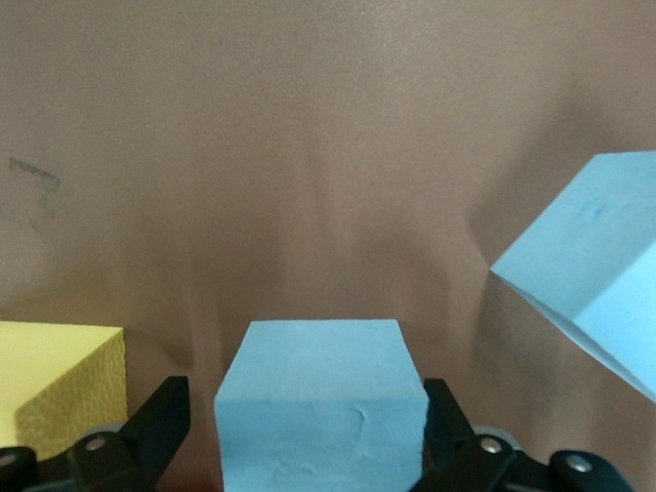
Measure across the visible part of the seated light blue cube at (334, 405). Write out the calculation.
True size ~ 6.1 cm
Endpoints: (215, 405), (426, 405)
Size in pixels = 426 - 215 = 211 px
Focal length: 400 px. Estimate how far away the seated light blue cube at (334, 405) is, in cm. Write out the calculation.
Depth = focal length * true size / size in pixels = 400 * 6.1 / 211 = 11.6 cm
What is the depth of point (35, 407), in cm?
11.7
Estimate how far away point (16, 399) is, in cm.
11.5
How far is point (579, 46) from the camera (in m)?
0.146
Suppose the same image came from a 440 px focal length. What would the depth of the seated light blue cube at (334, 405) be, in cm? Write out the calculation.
Depth = focal length * true size / size in pixels = 440 * 6.1 / 211 = 12.7 cm
